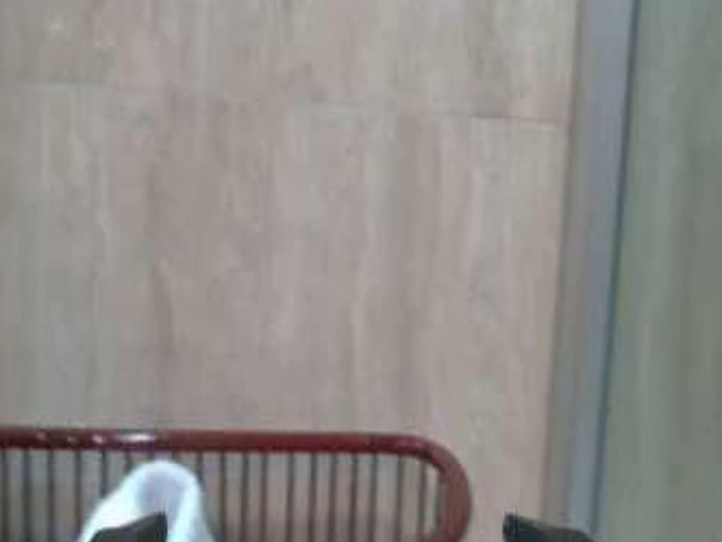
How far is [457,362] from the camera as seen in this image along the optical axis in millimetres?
637

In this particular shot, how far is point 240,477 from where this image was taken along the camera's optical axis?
577 millimetres

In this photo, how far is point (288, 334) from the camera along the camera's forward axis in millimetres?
606

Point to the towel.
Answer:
(181, 506)

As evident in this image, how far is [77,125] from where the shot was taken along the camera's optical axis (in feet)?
1.829

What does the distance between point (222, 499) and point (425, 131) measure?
0.951 ft

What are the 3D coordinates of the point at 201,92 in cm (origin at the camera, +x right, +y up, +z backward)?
(-13.3, 11.0, -57.6)

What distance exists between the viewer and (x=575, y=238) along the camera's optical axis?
621 mm

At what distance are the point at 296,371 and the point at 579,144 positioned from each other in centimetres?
28.2

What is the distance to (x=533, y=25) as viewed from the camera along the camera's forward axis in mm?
628

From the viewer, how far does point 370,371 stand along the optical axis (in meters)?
0.623

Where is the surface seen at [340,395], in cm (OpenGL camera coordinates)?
(-1.9, -8.2, -61.9)

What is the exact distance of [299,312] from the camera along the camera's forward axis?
0.606 m

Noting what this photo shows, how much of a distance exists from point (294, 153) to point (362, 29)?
0.096 m

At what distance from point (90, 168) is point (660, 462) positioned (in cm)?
54.1
